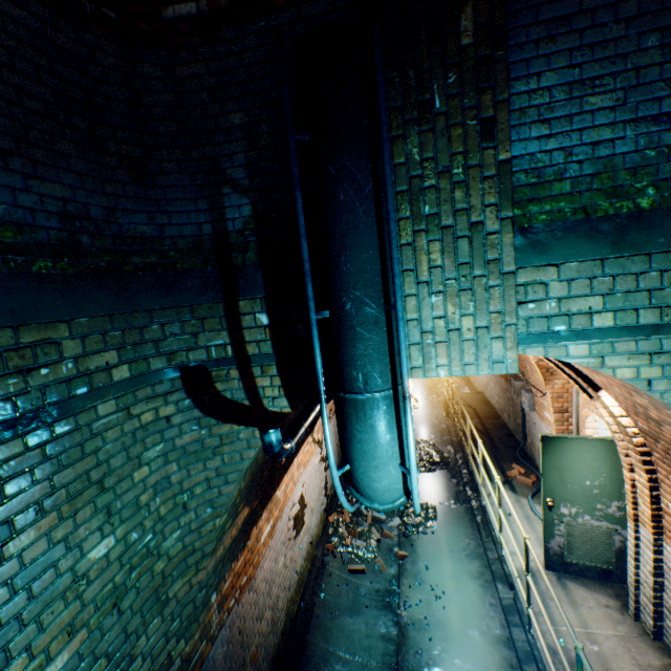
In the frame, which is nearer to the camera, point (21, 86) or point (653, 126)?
point (21, 86)

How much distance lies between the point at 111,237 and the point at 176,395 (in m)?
1.24

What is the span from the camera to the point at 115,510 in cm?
222

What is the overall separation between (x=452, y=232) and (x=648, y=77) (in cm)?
140

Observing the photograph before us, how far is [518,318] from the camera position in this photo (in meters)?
2.35

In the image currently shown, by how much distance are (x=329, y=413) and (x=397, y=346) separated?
6017mm

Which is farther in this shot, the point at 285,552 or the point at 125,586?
the point at 285,552

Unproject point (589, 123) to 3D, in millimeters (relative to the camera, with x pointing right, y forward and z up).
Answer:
(1584, 2090, 1322)

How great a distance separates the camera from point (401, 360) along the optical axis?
1.89 meters

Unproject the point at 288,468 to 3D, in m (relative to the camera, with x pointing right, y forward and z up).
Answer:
(-0.71, 5.09, -2.01)

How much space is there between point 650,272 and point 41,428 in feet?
12.3

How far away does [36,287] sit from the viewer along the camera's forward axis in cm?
183

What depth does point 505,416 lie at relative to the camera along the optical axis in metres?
9.73

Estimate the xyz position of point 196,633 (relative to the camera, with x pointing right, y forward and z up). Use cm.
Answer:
(-117, 281, -250)

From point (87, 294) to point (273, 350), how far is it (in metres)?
1.29

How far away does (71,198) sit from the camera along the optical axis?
82.0 inches

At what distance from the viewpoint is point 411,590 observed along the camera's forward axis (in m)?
5.97

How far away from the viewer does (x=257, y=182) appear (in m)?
2.54

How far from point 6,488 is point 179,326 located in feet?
4.47

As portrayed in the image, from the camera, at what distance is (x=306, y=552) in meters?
5.75

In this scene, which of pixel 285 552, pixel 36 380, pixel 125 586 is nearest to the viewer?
pixel 36 380

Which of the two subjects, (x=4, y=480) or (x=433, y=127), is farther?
(x=433, y=127)

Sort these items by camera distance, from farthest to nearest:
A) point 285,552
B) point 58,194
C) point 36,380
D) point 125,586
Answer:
point 285,552 > point 125,586 > point 58,194 > point 36,380
